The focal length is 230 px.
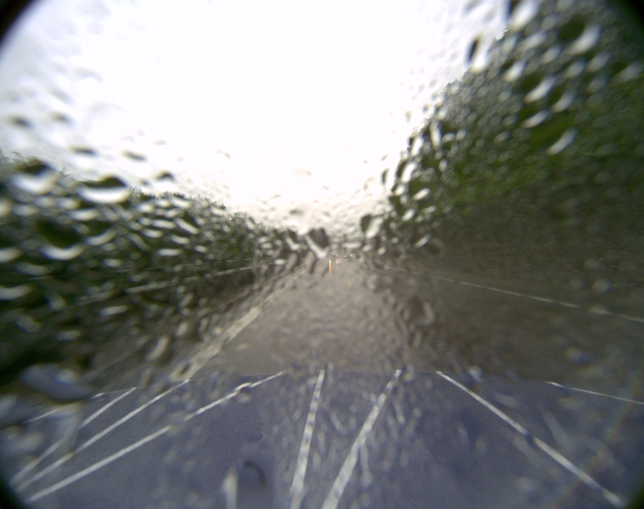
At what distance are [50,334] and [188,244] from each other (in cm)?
2295

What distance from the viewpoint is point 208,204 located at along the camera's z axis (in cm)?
3245

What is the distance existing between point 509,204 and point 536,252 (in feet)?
9.86

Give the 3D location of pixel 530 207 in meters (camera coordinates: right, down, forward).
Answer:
(8.35, -1.97, 9.10)

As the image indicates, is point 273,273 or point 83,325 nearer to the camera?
point 83,325

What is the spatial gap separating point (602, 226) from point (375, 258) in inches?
1182

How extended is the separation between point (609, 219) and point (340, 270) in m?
15.6

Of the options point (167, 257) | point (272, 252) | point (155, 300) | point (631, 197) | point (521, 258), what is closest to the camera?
point (155, 300)

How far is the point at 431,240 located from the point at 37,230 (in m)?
26.6

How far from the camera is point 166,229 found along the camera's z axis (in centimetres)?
2345

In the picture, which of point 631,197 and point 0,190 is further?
point 0,190

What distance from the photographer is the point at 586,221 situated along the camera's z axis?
693 centimetres

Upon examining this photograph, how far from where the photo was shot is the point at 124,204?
659 inches

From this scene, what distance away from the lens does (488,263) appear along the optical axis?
10.6 meters

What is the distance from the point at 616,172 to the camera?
6514 mm

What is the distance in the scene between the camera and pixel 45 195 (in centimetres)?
1181

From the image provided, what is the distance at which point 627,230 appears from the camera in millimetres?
5903

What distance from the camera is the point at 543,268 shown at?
25.9 feet

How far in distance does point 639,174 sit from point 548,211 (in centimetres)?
242

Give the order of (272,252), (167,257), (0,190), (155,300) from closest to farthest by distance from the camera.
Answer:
(155,300)
(0,190)
(167,257)
(272,252)

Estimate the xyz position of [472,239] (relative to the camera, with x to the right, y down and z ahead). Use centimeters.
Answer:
(810, -96, 1228)

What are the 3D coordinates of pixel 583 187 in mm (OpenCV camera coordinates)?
(8378, -2224, 7276)

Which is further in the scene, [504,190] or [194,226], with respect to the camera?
[194,226]
